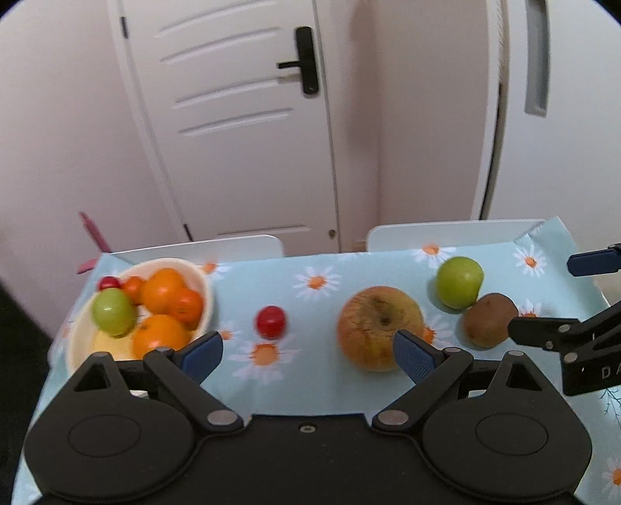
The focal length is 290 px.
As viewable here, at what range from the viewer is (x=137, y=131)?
1.028 metres

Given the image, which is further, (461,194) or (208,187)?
(208,187)

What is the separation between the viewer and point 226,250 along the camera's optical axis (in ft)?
1.198

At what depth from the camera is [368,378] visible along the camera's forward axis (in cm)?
24.0

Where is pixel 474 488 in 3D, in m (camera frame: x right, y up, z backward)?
(0.030, -0.040, -0.034)

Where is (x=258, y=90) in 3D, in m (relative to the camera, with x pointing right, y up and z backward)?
(-0.193, 0.693, -0.966)

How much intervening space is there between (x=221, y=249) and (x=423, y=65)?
0.534 m

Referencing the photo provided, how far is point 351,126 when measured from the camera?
41.69 inches

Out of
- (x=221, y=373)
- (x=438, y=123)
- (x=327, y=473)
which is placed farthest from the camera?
(x=438, y=123)

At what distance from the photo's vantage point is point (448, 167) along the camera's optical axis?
466 millimetres

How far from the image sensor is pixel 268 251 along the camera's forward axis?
36.5 centimetres

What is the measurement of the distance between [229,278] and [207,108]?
98.3 cm

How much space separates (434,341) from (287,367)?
0.144m

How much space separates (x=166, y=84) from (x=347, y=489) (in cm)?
132.8

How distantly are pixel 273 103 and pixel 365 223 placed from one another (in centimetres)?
70.6

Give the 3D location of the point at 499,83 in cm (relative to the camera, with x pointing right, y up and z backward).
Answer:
(26.0, 25.1, -26.8)

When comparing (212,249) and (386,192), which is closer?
(212,249)

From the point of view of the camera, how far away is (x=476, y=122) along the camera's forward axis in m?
0.327

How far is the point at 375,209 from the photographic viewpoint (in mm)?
1327

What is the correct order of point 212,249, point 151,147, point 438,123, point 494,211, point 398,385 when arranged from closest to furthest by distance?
point 398,385 < point 212,249 < point 494,211 < point 438,123 < point 151,147

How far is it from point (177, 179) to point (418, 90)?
3.624 ft

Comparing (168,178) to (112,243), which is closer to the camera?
(112,243)

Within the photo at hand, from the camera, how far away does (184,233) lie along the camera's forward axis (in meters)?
1.418
